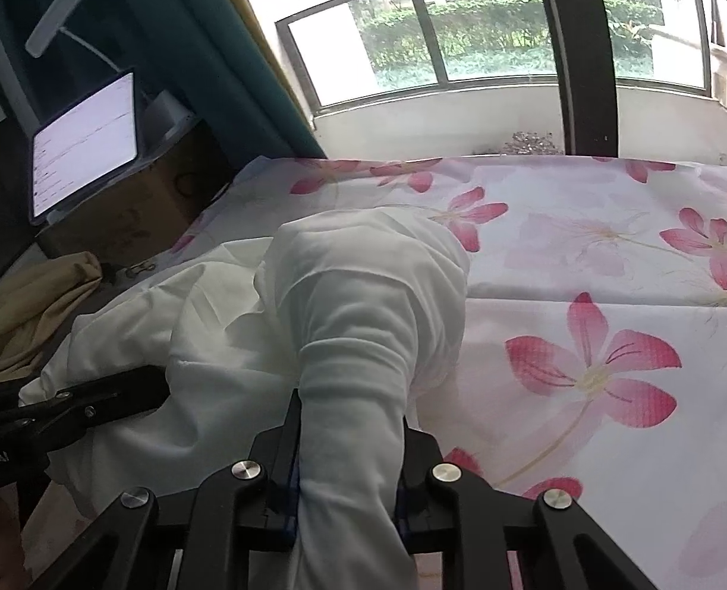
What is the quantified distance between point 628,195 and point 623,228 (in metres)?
0.059

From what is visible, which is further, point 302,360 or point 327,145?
point 327,145

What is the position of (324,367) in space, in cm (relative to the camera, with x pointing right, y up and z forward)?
(-1.0, -1.8, 9.0)

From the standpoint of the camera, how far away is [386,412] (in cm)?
8.4

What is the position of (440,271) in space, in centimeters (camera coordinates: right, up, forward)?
(2.5, 0.8, 11.7)

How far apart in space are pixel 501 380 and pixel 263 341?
133 mm

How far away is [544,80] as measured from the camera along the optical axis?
1.372 meters

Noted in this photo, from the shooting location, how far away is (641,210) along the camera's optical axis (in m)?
0.251

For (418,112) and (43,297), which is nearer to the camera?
(43,297)

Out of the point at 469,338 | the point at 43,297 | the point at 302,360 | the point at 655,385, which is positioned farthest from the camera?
the point at 43,297

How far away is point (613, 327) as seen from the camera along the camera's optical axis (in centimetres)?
18.6

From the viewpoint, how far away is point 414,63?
1577mm

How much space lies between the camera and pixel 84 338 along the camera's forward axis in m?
0.133

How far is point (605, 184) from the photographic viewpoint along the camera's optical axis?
0.961ft

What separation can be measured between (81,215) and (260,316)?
466mm

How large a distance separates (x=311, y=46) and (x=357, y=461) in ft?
6.869

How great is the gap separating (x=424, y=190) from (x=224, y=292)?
0.932ft

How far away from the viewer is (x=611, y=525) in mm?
111

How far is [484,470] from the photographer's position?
15.6 centimetres

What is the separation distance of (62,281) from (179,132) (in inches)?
10.77

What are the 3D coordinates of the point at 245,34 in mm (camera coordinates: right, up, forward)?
(-132, 309, 336)

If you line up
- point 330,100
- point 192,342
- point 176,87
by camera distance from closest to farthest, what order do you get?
point 192,342 → point 176,87 → point 330,100

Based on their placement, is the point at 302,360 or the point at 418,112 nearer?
the point at 302,360
